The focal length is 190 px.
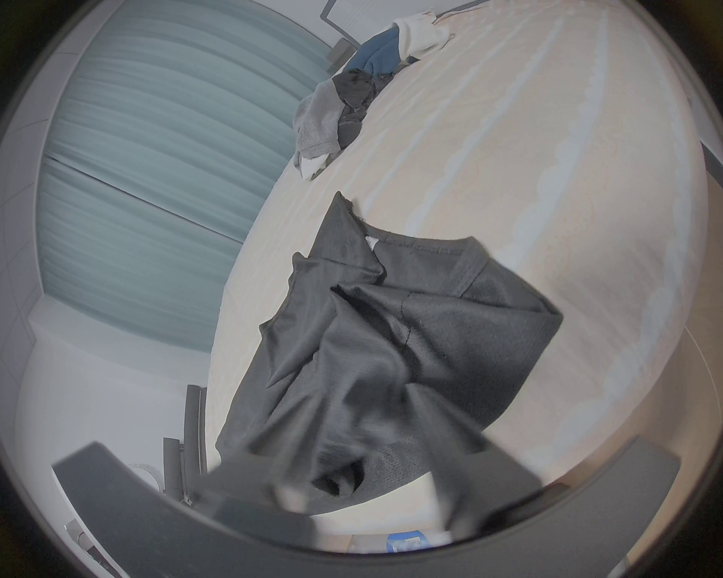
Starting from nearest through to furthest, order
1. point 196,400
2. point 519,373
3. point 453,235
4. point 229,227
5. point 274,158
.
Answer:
point 519,373 → point 453,235 → point 274,158 → point 229,227 → point 196,400

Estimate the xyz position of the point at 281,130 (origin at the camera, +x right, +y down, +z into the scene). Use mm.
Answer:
(-577, -1150, 1111)

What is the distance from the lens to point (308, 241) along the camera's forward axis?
0.277m

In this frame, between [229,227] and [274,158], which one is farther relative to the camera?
[229,227]

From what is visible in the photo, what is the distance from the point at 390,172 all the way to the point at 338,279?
0.127 metres

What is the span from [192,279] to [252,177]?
107.7cm

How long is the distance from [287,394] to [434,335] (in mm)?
181

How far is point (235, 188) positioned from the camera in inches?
48.34

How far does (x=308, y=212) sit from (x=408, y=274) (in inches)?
10.42

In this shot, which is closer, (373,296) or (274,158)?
(373,296)

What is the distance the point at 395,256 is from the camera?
0.144m

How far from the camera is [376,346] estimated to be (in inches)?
4.06

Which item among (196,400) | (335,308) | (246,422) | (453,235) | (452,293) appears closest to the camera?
(452,293)

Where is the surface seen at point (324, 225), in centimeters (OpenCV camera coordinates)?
(-4.3, -7.4, 21.7)

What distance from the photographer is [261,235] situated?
656 millimetres

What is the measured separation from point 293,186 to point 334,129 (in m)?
0.291

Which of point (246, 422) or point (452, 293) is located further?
point (246, 422)

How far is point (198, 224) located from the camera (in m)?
1.242

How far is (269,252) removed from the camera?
0.458 metres

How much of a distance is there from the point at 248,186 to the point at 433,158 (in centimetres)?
159.6

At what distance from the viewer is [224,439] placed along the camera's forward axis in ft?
0.983

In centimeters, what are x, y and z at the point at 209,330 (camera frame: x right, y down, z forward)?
(-171.8, 45.8, 185.5)

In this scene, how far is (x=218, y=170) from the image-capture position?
109.5 cm
